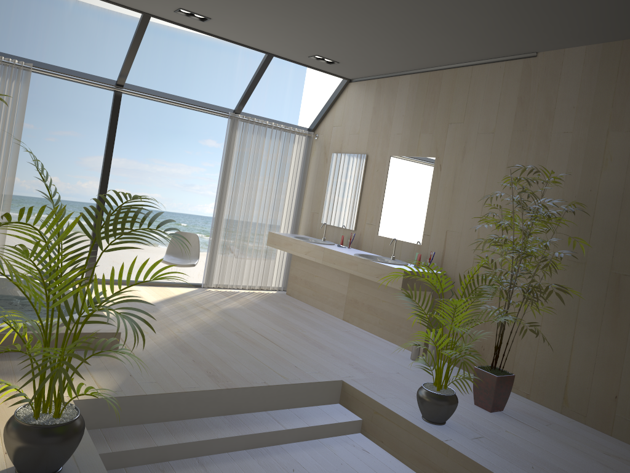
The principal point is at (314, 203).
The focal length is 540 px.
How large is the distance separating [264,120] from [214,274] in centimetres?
198

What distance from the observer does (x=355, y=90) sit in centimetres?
651

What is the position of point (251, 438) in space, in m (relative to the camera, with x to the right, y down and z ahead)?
(-0.38, 1.40, 3.24)

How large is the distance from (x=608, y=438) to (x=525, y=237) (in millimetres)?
1428

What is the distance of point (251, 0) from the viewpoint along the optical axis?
437 cm

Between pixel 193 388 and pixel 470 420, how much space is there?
5.89 ft

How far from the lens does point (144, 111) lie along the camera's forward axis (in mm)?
15777

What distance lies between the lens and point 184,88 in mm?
16150

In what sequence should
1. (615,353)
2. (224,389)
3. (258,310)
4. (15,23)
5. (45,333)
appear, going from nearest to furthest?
(45,333) → (224,389) → (615,353) → (258,310) → (15,23)

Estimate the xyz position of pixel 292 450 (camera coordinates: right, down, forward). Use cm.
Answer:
(-14, 150, 331)

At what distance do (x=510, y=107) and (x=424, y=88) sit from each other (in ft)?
3.63

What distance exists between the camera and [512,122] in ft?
15.2

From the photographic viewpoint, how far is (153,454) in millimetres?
2903

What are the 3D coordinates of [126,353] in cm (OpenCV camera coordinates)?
(-80, 63, 231)

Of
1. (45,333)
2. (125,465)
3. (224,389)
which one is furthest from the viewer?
(224,389)

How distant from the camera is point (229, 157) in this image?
21.1ft

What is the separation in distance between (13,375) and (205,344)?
1.46 m

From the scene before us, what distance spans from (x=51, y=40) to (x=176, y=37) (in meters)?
3.34

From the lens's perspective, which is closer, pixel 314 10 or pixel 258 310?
pixel 314 10

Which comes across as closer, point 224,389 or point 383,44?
point 224,389

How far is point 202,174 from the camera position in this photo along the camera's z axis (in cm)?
1649

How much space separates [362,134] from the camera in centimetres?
630

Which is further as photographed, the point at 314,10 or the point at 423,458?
the point at 314,10
